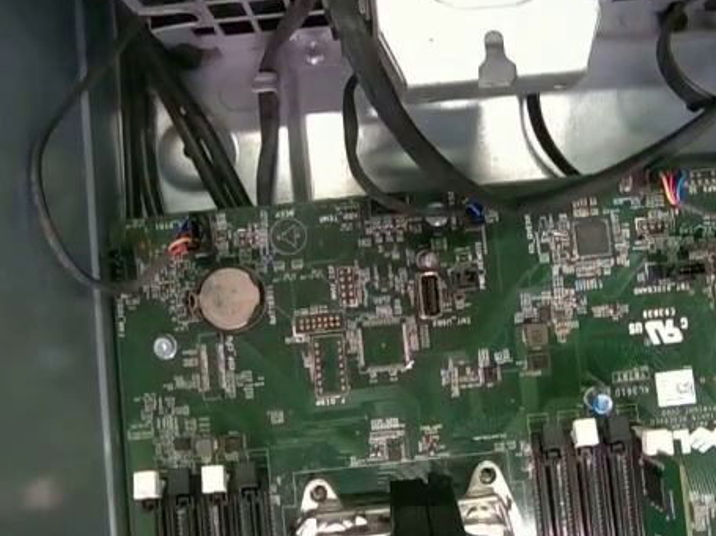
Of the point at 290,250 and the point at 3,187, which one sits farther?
the point at 290,250

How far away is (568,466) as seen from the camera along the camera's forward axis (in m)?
0.201

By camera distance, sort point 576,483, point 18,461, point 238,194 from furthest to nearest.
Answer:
1. point 238,194
2. point 576,483
3. point 18,461

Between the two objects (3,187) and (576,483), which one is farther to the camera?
(576,483)

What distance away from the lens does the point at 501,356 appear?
0.208 meters

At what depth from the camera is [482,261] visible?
20.9 cm

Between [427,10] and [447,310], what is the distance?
0.106 meters

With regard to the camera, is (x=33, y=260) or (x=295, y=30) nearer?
(x=33, y=260)

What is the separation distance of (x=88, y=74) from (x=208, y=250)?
0.214 feet

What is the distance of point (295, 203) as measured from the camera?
0.212 metres

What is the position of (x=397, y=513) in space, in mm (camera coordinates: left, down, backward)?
(-9, 53, -135)

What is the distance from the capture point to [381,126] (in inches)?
8.86

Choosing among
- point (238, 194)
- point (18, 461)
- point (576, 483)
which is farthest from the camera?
point (238, 194)

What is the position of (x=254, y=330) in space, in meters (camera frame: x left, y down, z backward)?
(0.034, 0.021, -0.211)

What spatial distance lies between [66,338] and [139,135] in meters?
0.081

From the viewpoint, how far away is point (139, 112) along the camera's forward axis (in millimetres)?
230

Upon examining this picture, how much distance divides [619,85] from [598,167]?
0.032 m

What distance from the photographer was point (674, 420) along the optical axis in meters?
0.205

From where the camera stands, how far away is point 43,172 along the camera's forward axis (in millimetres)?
179

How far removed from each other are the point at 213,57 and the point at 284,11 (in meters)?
0.039

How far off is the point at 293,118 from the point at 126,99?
0.062m

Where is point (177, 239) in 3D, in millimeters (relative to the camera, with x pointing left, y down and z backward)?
(54, -9, -191)

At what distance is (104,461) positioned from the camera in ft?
0.664
